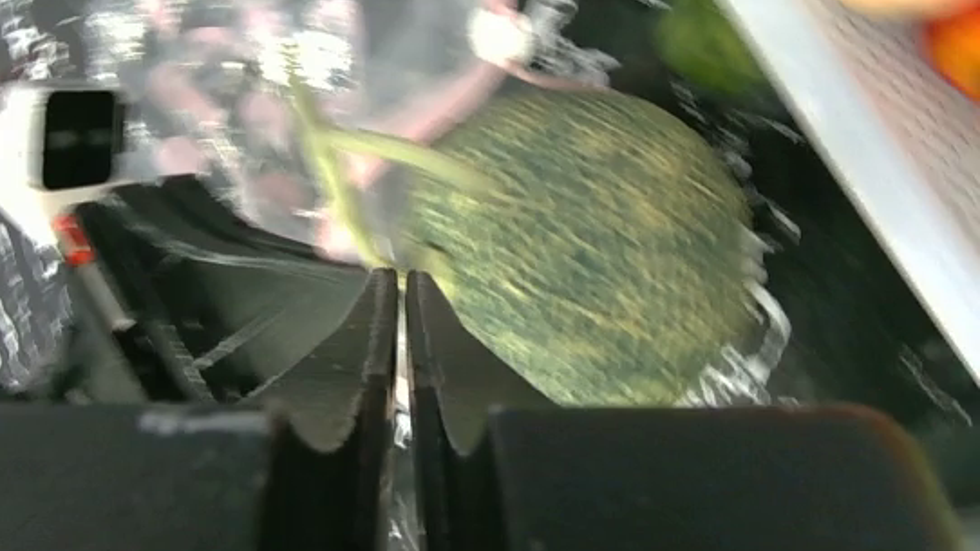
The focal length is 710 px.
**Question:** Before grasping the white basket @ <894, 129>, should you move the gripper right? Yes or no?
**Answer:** yes

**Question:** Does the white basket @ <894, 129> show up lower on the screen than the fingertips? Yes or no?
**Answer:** no

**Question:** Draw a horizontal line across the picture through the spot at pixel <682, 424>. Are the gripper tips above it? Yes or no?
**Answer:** yes

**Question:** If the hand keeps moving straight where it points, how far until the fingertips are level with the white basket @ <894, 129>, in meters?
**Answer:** 0.033 meters

